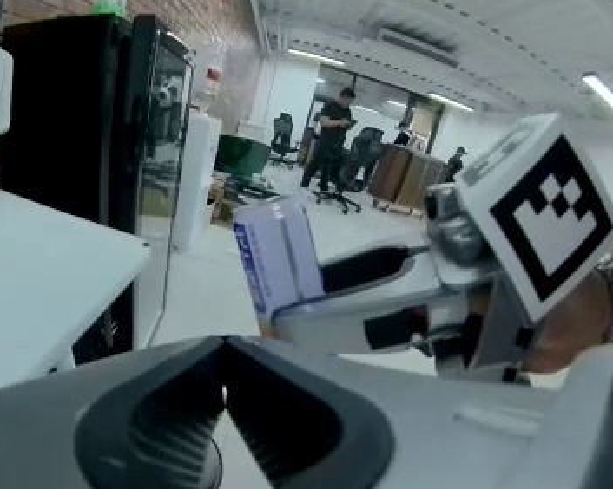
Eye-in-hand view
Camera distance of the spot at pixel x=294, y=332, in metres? 0.155 metres
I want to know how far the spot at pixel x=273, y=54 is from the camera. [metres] 4.140 metres
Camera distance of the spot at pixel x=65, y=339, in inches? 4.6 inches
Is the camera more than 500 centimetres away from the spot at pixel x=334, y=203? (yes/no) no
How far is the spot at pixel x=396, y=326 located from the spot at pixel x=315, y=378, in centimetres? 7.3 centimetres
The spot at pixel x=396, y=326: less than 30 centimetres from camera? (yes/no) yes
